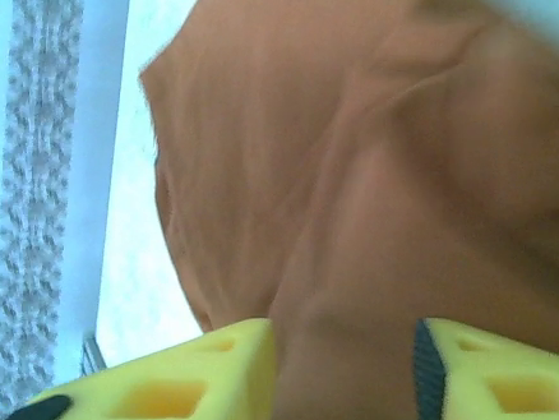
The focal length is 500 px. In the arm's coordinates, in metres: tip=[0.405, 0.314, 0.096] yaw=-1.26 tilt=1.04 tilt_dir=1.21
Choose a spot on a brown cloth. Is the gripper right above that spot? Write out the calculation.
Brown cloth: pixel (383, 160)
Spot straight below the gripper: (554, 301)
Offset right in the image ≈ -0.061 m
Offset up in the image ≈ 0.044 m
Image right, in the arm's axes = (cos(yaw), sin(yaw)) = (cos(-1.26), sin(-1.26)) = (0.306, -0.952)
Image up, in the arm's axes = (-sin(yaw), cos(yaw)) = (0.952, 0.306)
Move = offset right × image right + offset up × image up = -0.061 × (0.306, -0.952) + 0.044 × (0.952, 0.306) = (0.023, 0.072) m
New position = tip + move = (0.405, 0.314) + (0.023, 0.072) = (0.428, 0.386) m
Length of the move = √(0.023² + 0.072²) = 0.076 m
Lined up (within 0.02 m)? 0.076 ≥ 0.02, so no
